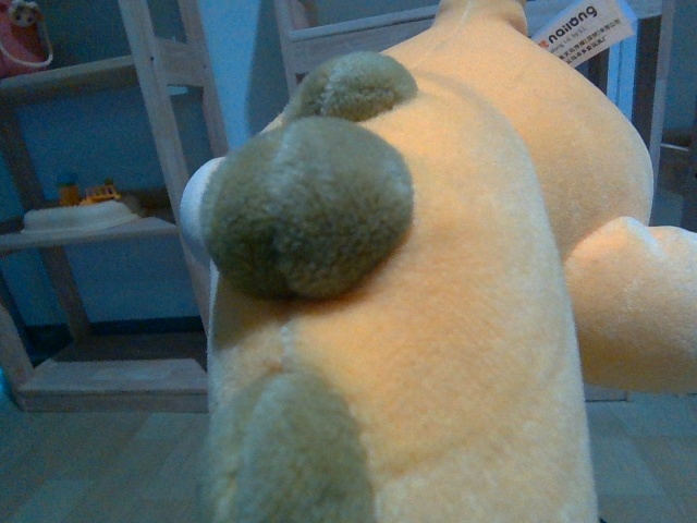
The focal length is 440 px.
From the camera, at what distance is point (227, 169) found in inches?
2.61

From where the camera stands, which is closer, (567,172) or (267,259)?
(267,259)

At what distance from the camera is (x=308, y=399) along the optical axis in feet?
0.20

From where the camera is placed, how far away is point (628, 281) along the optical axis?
11.1cm

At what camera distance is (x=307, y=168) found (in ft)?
0.20

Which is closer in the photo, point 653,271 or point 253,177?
point 253,177

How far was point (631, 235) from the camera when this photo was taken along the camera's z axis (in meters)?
0.12

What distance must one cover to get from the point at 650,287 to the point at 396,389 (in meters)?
0.09

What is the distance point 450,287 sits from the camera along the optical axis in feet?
0.22

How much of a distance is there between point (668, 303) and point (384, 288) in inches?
3.37

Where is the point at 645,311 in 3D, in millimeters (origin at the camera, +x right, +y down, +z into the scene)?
(75, 11, 109)

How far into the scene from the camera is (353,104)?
0.08 meters

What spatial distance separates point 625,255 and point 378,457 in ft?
0.30

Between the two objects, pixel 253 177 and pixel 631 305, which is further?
pixel 631 305

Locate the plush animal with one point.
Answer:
(457,317)

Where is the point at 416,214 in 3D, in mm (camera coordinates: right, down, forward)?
(11, -8, 68)

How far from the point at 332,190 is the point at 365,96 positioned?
1.02 inches

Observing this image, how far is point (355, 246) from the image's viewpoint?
2.47 inches
